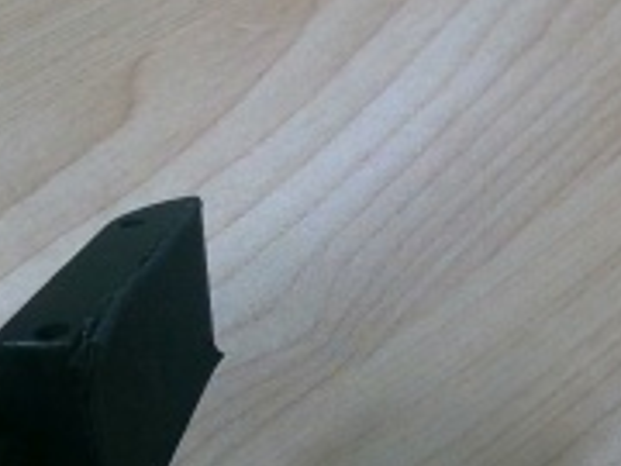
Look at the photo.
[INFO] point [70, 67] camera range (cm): 17.1
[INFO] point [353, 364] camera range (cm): 13.6
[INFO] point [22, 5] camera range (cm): 18.1
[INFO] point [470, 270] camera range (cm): 14.2
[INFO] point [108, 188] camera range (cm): 15.7
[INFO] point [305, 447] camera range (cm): 13.0
